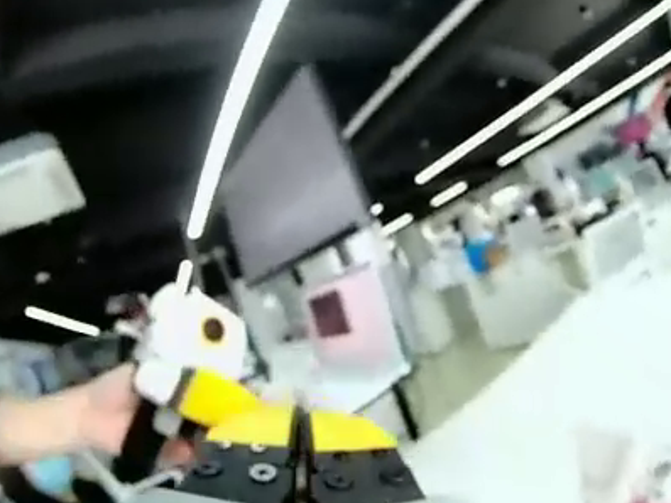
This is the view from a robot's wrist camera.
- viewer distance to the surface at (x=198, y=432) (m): 0.19
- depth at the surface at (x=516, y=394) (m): 0.63
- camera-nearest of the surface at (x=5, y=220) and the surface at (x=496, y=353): surface at (x=5, y=220)
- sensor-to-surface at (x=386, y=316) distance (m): 0.73
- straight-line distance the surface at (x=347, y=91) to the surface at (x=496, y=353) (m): 2.78
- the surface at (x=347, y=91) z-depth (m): 3.27
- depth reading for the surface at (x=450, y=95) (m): 3.68
